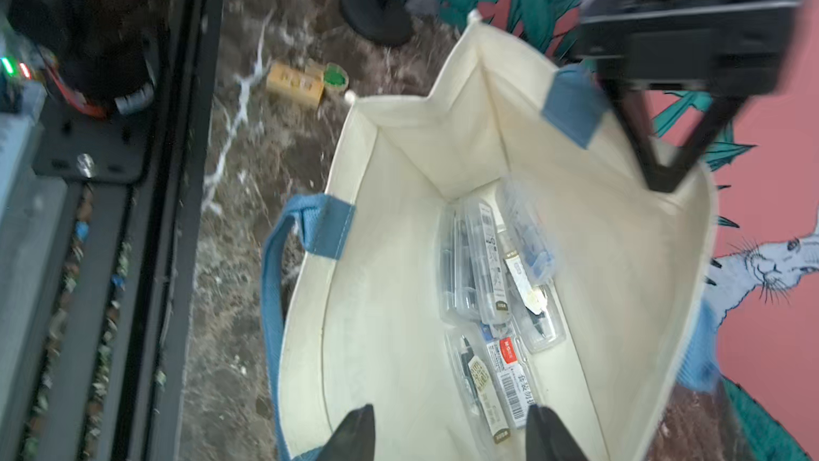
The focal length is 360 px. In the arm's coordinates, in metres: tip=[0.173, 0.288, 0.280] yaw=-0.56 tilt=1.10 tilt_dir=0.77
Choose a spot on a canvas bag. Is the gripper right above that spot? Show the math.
Canvas bag: at (421, 148)
Spot straight below the gripper: (309, 458)
Gap right in the image: about 0.029 m
Gap up in the image: about 0.211 m
Image right, in the arm's axes = (cos(yaw), sin(yaw)) = (cos(-0.56), sin(-0.56)) = (0.847, -0.531)
Image up, in the arm's axes = (-sin(yaw), cos(yaw)) = (0.531, 0.847)
Move = gap right * image right + gap up * image up = 0.029 * (0.847, -0.531) + 0.211 * (0.531, 0.847) = (0.137, 0.163) m
New position = tip + move = (0.173, 0.288) + (0.137, 0.163) = (0.310, 0.451) m
Distance to move = sqrt(0.137^2 + 0.163^2) = 0.213 m
Lined up (within 0.02 m)? 0.213 >= 0.02, so no
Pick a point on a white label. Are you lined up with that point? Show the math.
White label: at (500, 302)
Spot straight below the gripper: (309, 458)
Gap right in the image: about 0.159 m
Gap up in the image: about 0.134 m
Image right, in the arm's axes = (cos(yaw), sin(yaw)) = (cos(-0.56), sin(-0.56)) = (0.847, -0.531)
Image up, in the arm's axes = (-sin(yaw), cos(yaw)) = (0.531, 0.847)
Move = gap right * image right + gap up * image up = 0.159 * (0.847, -0.531) + 0.134 * (0.531, 0.847) = (0.206, 0.029) m
New position = tip + move = (0.173, 0.288) + (0.206, 0.029) = (0.379, 0.317) m
Distance to move = sqrt(0.206^2 + 0.029^2) = 0.208 m
Lined up (within 0.02 m)? 0.208 >= 0.02, so no
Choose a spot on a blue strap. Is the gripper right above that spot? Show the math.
Blue strap: at (321, 216)
Spot straight below the gripper: (309, 458)
Gap right in the image: about -0.039 m (measured parallel to the ground, though from here the point appears right of the landing spot)
Gap up in the image: about 0.120 m
Image right, in the arm's axes = (cos(yaw), sin(yaw)) = (cos(-0.56), sin(-0.56)) = (0.847, -0.531)
Image up, in the arm's axes = (-sin(yaw), cos(yaw)) = (0.531, 0.847)
Move = gap right * image right + gap up * image up = -0.039 * (0.847, -0.531) + 0.120 * (0.531, 0.847) = (0.031, 0.122) m
New position = tip + move = (0.173, 0.288) + (0.031, 0.122) = (0.204, 0.410) m
Distance to move = sqrt(0.031^2 + 0.122^2) = 0.126 m
Lined up (within 0.02 m)? 0.126 >= 0.02, so no
